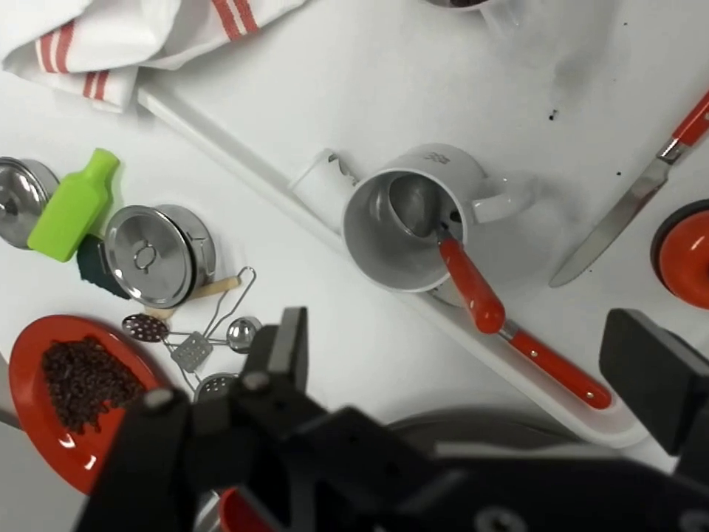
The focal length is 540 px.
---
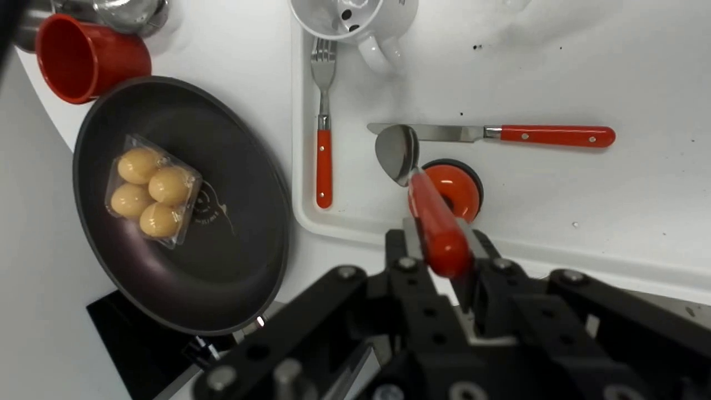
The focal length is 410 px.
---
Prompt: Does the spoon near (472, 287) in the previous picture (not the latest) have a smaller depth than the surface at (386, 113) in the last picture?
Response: Yes.

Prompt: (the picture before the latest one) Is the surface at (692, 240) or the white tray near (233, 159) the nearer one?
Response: The surface at (692, 240).

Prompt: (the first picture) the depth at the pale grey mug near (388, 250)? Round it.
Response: Roughly 16 in.

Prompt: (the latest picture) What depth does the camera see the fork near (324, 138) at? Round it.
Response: Roughly 17 in.

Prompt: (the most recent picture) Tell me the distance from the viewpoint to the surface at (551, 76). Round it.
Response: Roughly 14 in.

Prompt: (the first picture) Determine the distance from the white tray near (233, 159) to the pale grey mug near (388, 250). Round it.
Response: Roughly 6 in.

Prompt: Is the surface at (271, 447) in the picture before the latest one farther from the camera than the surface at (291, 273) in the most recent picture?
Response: No.

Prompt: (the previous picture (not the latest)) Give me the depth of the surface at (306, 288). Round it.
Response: Roughly 20 in.

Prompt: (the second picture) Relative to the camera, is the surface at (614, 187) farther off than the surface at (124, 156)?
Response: No.

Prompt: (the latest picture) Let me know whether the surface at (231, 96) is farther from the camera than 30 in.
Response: No.

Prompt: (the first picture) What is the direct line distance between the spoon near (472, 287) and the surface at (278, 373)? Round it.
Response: Roughly 7 in.

